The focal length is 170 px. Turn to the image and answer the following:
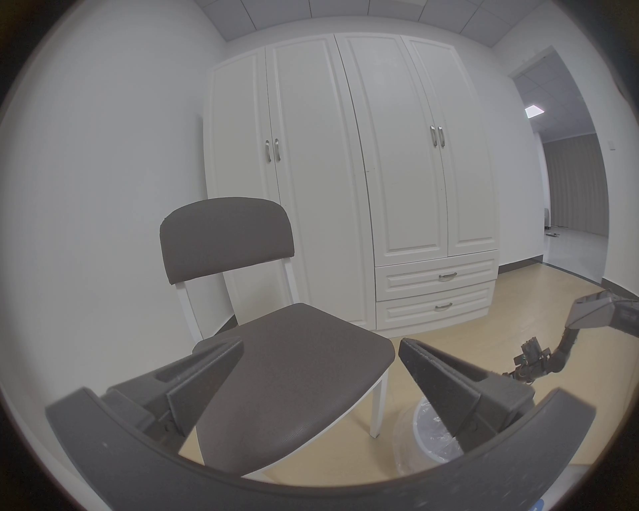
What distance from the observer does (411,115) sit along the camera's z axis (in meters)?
0.62

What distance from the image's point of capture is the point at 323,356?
311 mm

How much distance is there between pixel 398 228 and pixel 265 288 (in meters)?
0.72

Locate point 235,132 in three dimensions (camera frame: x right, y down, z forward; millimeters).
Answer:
(-415, -617, 700)

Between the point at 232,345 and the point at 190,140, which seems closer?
the point at 232,345

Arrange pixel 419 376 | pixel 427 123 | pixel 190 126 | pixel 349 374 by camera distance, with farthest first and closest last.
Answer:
pixel 190 126 > pixel 427 123 > pixel 349 374 > pixel 419 376

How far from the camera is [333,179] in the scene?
72.5cm

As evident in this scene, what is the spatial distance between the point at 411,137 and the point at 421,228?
0.44m

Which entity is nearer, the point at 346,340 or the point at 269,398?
the point at 269,398

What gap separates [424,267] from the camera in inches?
30.30

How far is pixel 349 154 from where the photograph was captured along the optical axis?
69.4 cm

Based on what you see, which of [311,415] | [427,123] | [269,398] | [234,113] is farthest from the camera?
[234,113]

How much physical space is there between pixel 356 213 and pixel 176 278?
0.70 meters

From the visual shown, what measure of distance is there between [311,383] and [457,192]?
0.97m

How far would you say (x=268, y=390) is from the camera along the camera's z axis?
0.784 feet

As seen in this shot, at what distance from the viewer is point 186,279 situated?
37.3 cm

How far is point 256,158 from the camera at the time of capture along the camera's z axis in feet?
2.38

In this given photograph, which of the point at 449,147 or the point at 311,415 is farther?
the point at 449,147

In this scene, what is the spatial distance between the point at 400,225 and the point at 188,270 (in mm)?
816

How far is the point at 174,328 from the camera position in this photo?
2.190 feet

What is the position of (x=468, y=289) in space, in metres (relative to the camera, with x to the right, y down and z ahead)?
(0.845, 0.187, 0.773)

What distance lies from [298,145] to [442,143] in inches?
27.45

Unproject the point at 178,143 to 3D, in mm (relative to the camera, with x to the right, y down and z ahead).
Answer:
(-850, -682, 751)
